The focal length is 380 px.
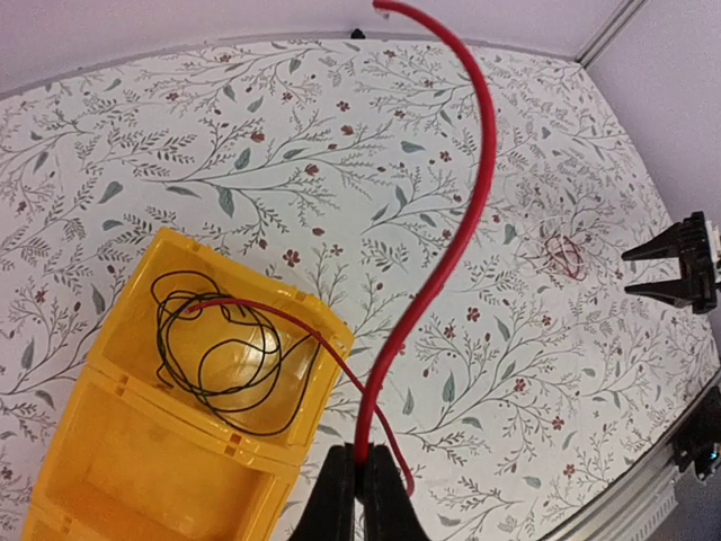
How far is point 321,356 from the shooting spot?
0.987 feet

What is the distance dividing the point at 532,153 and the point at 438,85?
170mm

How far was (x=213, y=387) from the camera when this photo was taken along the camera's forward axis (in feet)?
1.006

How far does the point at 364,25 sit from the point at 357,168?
0.285 metres

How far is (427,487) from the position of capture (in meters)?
0.321

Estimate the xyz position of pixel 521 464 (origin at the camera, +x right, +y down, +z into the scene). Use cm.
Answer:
(17.6, 21.3, 34.8)

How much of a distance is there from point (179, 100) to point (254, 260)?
22.8cm

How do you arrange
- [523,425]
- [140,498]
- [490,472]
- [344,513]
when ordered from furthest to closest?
[523,425] → [490,472] → [140,498] → [344,513]

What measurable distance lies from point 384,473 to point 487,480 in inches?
13.24

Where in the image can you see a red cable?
[473,203]

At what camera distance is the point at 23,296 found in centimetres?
28.3

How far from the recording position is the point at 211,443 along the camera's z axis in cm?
22.6

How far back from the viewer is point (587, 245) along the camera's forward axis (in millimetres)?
476

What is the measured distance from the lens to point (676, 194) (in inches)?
23.26

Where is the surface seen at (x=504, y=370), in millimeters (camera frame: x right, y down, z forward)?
(158, 112, 381)

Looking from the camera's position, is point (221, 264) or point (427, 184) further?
point (427, 184)

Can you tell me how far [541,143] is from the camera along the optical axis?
0.524 metres

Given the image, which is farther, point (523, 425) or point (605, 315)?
point (605, 315)
